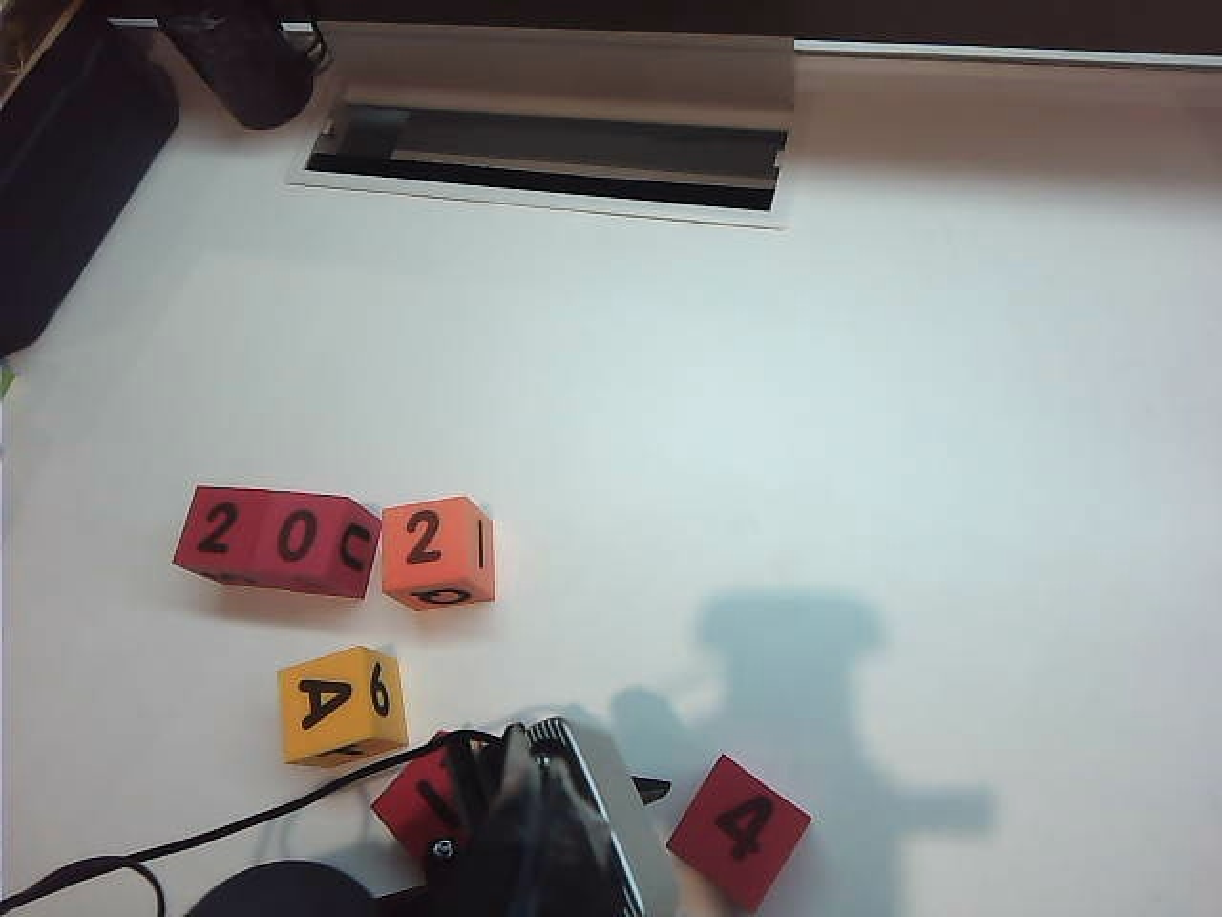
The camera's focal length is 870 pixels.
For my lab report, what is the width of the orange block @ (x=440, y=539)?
Approximately 6.2 cm.
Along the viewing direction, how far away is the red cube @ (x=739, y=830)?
Estimated at 41.1 cm.
